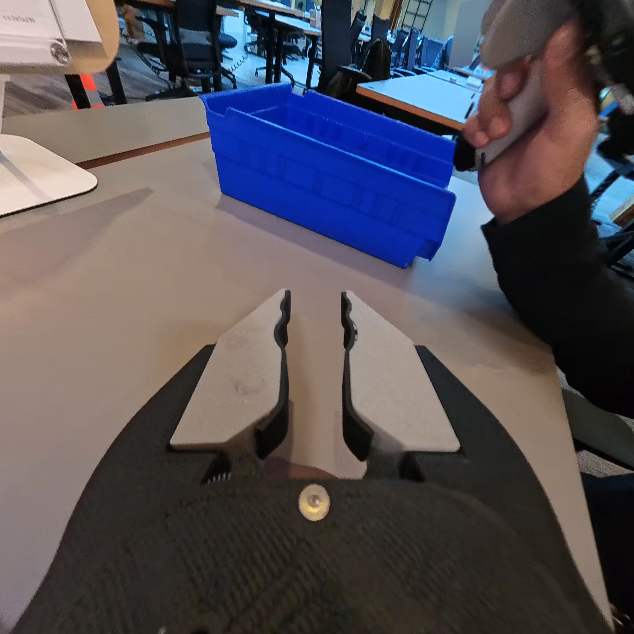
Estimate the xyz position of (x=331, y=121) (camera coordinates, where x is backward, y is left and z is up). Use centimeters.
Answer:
(-42.0, -2.3, 30.8)

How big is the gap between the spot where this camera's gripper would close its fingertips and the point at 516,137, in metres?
0.225

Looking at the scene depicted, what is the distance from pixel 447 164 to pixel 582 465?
1.081m

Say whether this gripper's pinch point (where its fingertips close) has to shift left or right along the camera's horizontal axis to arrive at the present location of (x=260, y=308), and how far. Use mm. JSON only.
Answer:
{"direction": "left", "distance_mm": 24}

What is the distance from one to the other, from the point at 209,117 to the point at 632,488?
598 millimetres

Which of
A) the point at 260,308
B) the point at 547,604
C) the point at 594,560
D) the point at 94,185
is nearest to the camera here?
the point at 547,604

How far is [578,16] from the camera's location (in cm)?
15.2

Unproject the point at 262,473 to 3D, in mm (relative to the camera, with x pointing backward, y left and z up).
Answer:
(-160, 33, -94)

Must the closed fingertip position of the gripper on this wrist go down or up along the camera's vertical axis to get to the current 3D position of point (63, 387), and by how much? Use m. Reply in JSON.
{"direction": "down", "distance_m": 0.059}

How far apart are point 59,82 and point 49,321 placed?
3.848 meters

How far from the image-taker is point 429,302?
0.983 ft

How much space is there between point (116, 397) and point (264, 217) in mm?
255

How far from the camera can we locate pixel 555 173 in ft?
0.689

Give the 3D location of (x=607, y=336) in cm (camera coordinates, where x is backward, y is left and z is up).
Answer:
(-25.6, -28.0, -1.9)

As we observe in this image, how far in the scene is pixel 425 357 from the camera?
89 millimetres

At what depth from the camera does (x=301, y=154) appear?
0.275 meters

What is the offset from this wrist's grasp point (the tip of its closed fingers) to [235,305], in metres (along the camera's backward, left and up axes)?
(-0.087, 0.073, -0.004)

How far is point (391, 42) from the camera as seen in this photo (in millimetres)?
4874

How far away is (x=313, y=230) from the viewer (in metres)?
0.344

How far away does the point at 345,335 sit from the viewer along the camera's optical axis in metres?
0.108

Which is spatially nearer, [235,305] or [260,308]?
[260,308]

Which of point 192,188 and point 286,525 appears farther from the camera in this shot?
point 192,188

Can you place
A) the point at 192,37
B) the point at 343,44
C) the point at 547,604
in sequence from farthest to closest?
the point at 192,37, the point at 343,44, the point at 547,604

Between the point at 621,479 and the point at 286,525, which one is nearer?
the point at 286,525

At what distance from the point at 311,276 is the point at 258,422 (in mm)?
230

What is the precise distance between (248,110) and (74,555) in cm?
44.2

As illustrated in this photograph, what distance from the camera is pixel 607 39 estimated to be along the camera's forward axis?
0.145 m
